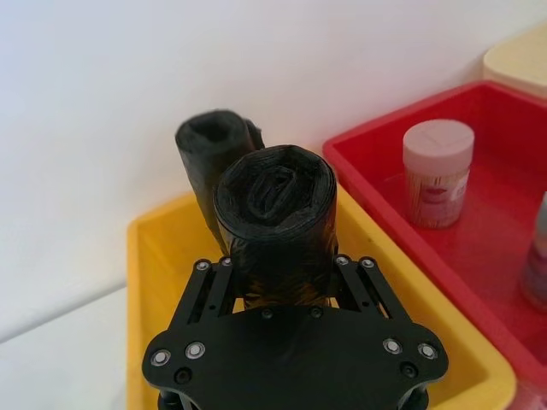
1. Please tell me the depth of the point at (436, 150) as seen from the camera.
25.0 centimetres
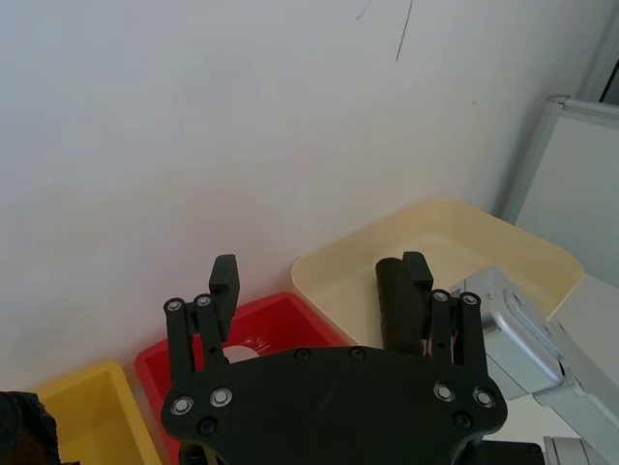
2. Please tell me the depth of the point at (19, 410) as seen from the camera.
21.7 centimetres
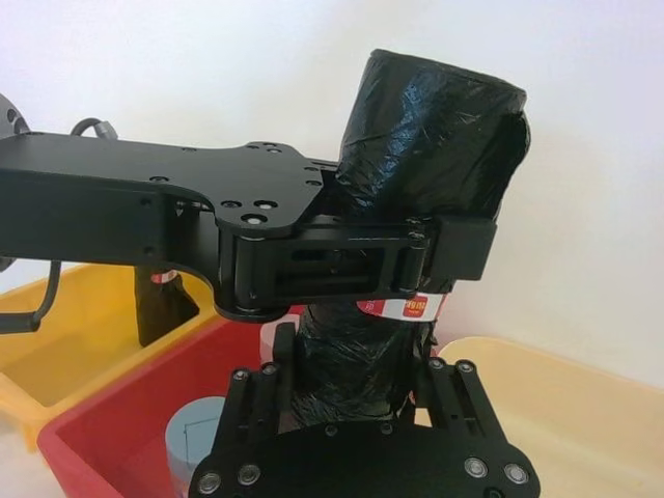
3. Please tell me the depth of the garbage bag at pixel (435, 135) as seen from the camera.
11.1 centimetres
